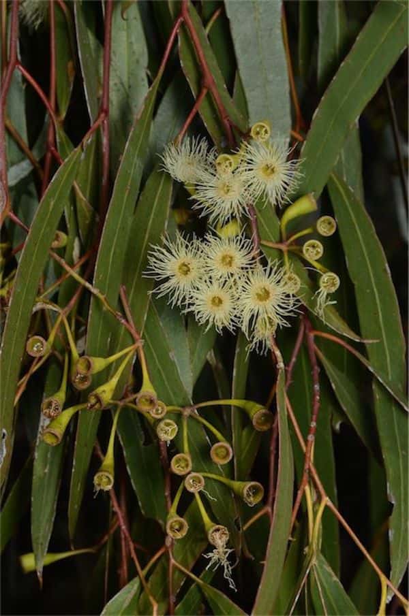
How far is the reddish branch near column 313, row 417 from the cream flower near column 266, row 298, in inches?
I'd say 1.7 inches.
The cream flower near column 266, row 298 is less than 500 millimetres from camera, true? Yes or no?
Yes
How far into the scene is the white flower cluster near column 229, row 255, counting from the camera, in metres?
It's 0.352 metres away.
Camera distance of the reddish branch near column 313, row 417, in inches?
That's 14.5 inches.
